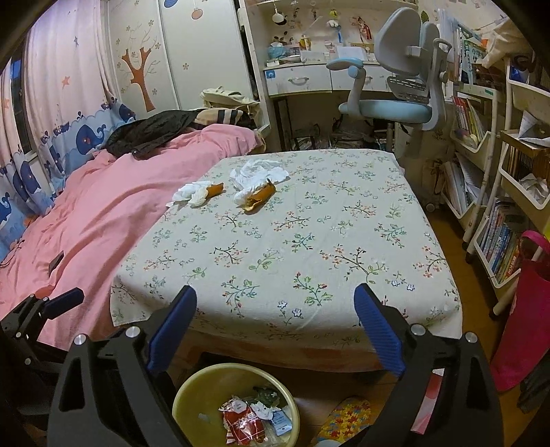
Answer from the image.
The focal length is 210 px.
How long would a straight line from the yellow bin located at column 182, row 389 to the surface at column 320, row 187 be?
Around 46.8cm.
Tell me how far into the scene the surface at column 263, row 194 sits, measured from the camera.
Around 38.7cm.
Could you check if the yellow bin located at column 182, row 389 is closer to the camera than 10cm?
No.
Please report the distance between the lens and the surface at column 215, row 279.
Around 25.2cm.
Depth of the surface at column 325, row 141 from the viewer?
Around 153.7cm.
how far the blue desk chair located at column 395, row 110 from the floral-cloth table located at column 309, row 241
Around 66.3cm.
